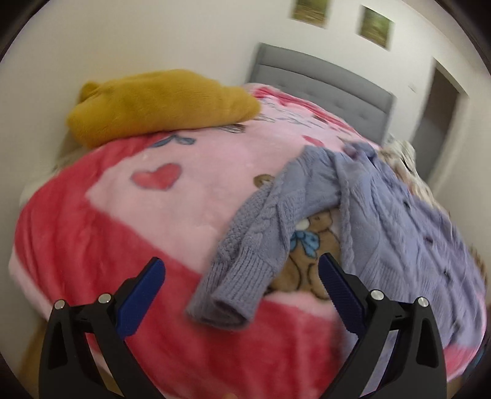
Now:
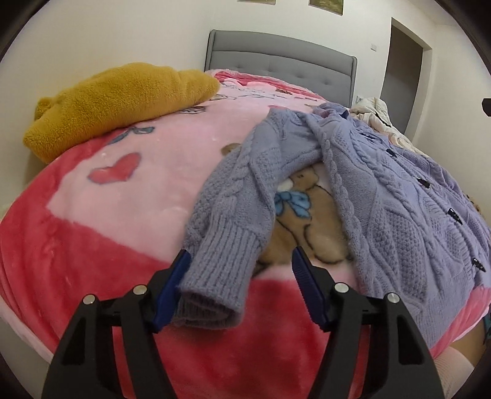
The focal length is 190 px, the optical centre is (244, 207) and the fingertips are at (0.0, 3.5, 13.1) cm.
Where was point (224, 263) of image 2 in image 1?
[247, 285]
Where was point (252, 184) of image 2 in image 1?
[276, 224]
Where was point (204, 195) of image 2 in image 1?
[236, 224]
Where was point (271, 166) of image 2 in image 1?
[294, 211]
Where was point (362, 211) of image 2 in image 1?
[360, 261]
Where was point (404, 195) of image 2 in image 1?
[404, 251]
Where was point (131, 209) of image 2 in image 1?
[170, 220]
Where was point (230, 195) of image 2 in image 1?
[258, 232]
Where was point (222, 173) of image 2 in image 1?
[253, 207]
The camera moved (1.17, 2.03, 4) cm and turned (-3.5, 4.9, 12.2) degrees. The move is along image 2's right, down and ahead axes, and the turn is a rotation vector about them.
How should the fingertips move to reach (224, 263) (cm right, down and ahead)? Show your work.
Match in image 1: (247, 285)
Lens distortion: too large to triangulate
Depth by eye ≈ 10.2 cm
Right of the camera = (x − centre x) × depth ÷ focal length = (224 − 244) × 10.2 ÷ 190 = -1.1 cm
Down from the camera = (y − centre y) × depth ÷ focal length = (263 − 207) × 10.2 ÷ 190 = 3.0 cm
Offset = (right, down, depth) − fingertips = (-1.1, 3.0, 10.2) − (0.0, 3.5, 13.1) = (-1.1, -0.5, -2.9) cm
Would closing now pinch that exact spot? maybe
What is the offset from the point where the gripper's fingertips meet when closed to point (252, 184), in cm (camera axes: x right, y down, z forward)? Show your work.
Match in image 1: (276, 224)
Lens distortion: small
Without the rotation = (276, 224) rotated by (3.5, -4.9, -12.2) degrees = (261, 207)
Disparity in y = 207 − 184 = 23 px
Pixels from centre = 207 − 207 = 0 px
Depth = (focal length × move down − pixels from centre × move ahead) ÷ disparity = (190 × 2.03 − 0 × 4) ÷ 23 = (385.7 − 0) ÷ 23 = 385.7 ÷ 23 = 16.8 cm
Right of the camera = (x − centre x) × depth ÷ focal length = (252 − 244) × 16.8 ÷ 190 = 0.7 cm
Down from the camera = (y − centre y) × depth ÷ focal length = (184 − 207) × 16.8 ÷ 190 = -2.0 cm
Offset = (right, down, depth) − fingertips = (0.7, -2.0, 16.8) − (0.0, 3.5, 13.1) = (0.7, -5.5, 3.7) cm
Would closing now pinch that exact spot? no
